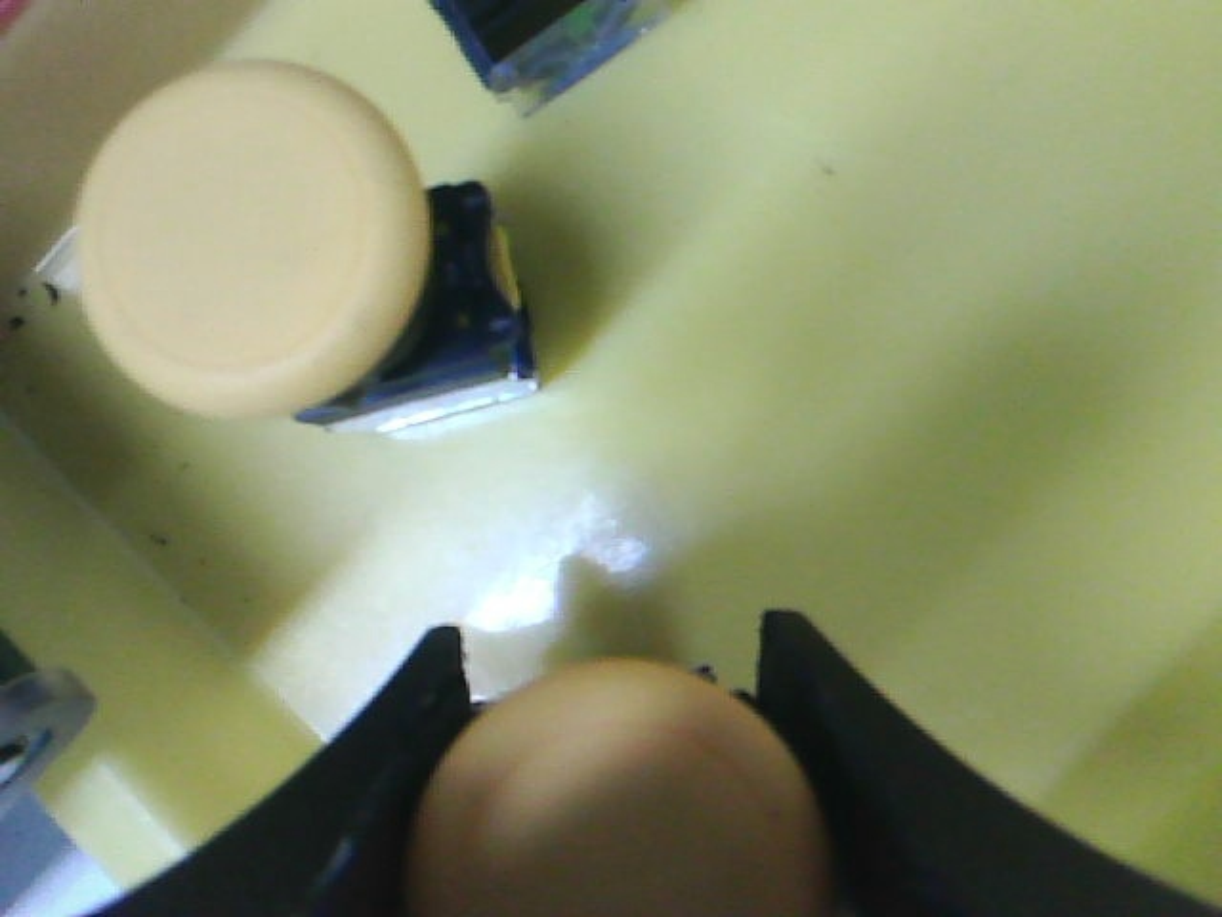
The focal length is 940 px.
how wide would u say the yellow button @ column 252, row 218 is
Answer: 3.8 centimeters
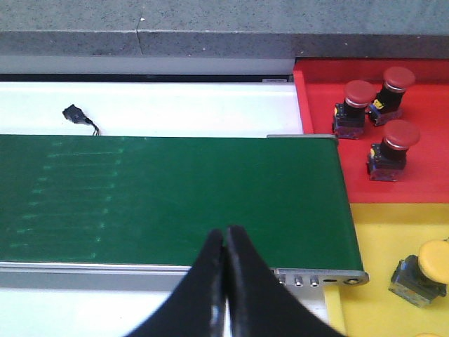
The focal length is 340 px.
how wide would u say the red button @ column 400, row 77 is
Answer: 3.6 centimeters
